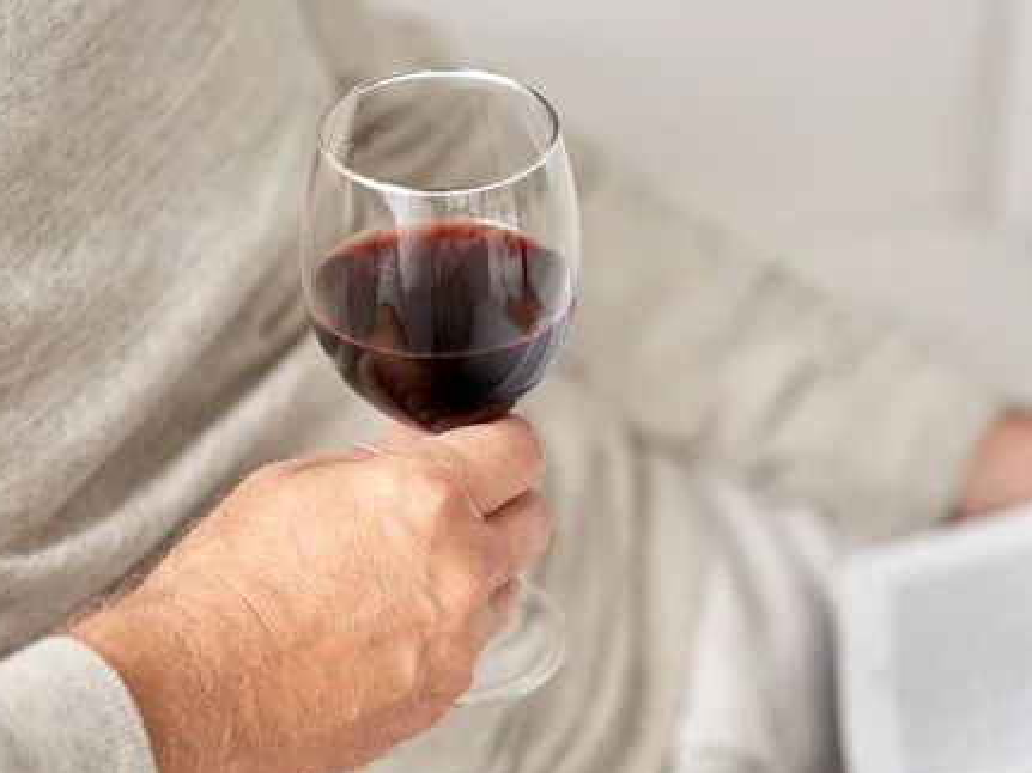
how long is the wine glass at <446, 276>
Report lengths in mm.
Approx. 185 mm
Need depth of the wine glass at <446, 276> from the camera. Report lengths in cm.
Approx. 74 cm
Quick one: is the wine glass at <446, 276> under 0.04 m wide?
Nope
